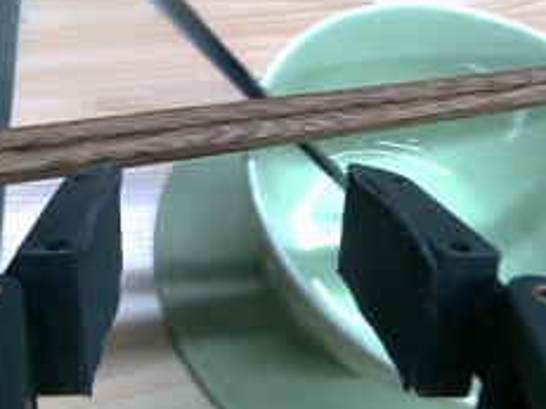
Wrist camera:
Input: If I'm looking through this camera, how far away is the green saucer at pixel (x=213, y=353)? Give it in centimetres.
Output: 22.1 cm.
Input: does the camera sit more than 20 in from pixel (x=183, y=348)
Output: No.
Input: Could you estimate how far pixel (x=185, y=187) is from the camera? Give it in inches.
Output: 10.5 in.
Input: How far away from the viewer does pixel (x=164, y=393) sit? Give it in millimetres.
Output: 209 mm.
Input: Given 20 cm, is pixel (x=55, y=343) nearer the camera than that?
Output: Yes.
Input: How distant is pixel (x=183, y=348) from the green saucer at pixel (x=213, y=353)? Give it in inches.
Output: 0.5 in.
